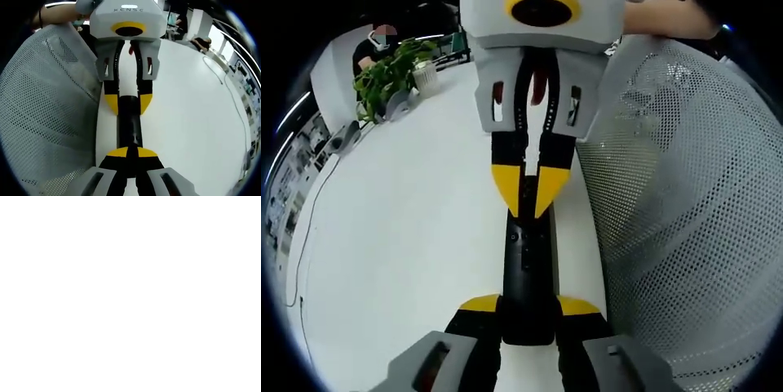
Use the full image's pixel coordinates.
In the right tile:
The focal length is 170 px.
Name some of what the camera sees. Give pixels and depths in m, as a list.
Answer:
- white worktop (408,245): 0.164 m
- black remote (525,270): 0.137 m

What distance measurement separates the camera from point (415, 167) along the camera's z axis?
232 millimetres

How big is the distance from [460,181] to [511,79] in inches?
6.04

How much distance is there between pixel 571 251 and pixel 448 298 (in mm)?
129

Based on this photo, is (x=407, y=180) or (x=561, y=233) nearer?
(x=561, y=233)

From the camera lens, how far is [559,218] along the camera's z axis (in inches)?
7.10

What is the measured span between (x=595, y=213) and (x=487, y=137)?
0.203 metres

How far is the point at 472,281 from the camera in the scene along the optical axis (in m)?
0.147

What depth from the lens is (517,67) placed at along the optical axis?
8.2 cm

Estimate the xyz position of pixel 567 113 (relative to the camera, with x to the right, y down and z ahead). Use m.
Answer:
(0.025, -0.064, 0.101)

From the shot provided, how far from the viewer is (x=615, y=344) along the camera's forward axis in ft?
0.157

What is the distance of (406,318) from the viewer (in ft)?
0.393

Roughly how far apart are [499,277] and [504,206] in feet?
0.251

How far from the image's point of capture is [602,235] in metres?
0.175

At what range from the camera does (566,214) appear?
18.3 centimetres

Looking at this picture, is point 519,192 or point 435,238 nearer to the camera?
point 519,192

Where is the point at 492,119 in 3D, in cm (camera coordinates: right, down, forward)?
(-2.6, -6.0, 10.3)

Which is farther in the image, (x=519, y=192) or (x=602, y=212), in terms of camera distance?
(x=602, y=212)
